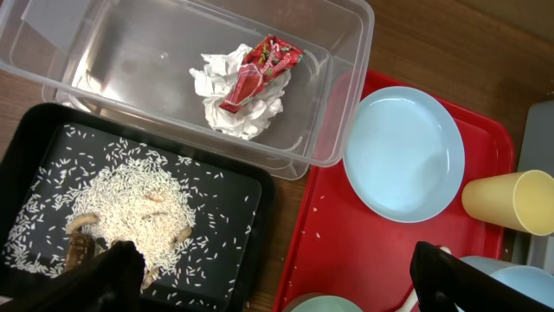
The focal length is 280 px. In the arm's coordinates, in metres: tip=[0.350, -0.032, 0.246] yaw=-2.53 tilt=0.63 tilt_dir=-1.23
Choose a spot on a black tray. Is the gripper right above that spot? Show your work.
Black tray: at (238, 234)
Spot straight below the gripper: (237, 215)
Error right in the image: about 0.003 m
Error up in the image: about -0.023 m
Image right, in the arm's axes = (cos(yaw), sin(yaw)) = (cos(-2.53), sin(-2.53)) = (-0.819, -0.574)
Image up, in the arm's axes = (-sin(yaw), cos(yaw)) = (0.574, -0.819)
Move = error right * image right + error up * image up = 0.003 * (-0.819, -0.574) + (-0.023) * (0.574, -0.819) = (-0.016, 0.017) m
New position = tip + move = (0.350, -0.032) + (-0.016, 0.017) = (0.334, -0.015) m
Distance to move = sqrt((-0.016)^2 + 0.017^2) = 0.023 m
Lined up (within 0.02 m)? 0.023 >= 0.02, so no
